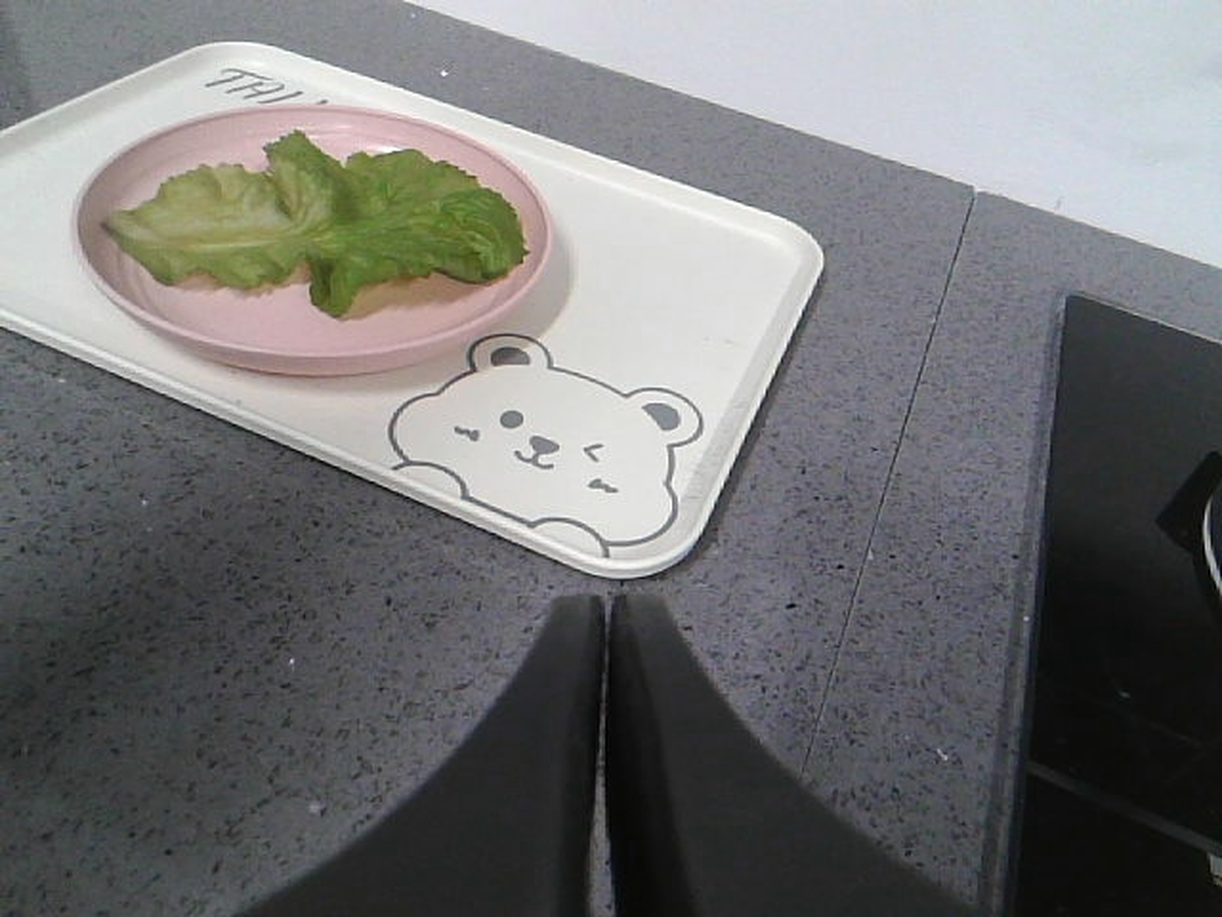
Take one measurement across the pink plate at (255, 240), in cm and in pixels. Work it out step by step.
Real size ≈ 19.2 cm
Edges: (77, 240), (550, 240)
Size in pixels = 550 − 77 = 473 px
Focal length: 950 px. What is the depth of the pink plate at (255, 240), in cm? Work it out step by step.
Distance from the camera = focal length × real size ÷ size in pixels = 950 × 19.2 ÷ 473 = 38.6 cm
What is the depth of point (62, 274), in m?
0.401
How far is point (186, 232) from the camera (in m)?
0.407
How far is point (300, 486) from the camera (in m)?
0.339
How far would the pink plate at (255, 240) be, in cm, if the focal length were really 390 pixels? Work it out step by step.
Distance from the camera = focal length × real size ÷ size in pixels = 390 × 19.2 ÷ 473 = 15.8 cm
